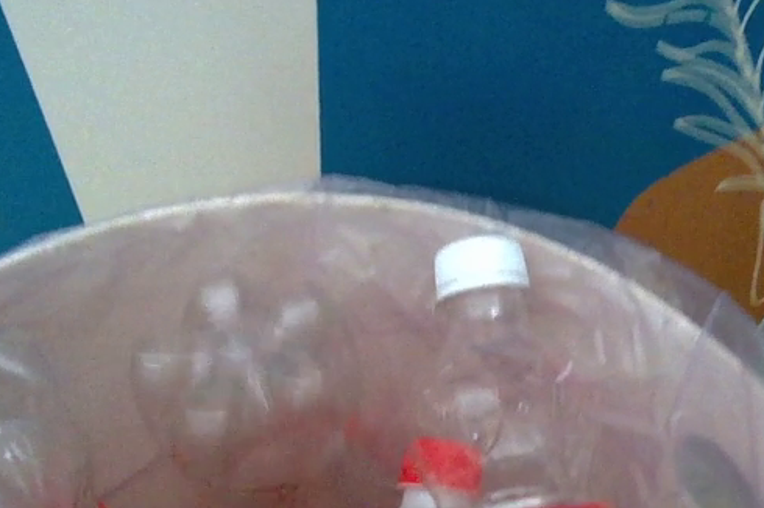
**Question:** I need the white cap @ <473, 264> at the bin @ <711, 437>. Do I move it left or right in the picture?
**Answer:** right

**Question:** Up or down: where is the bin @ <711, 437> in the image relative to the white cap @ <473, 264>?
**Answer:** down

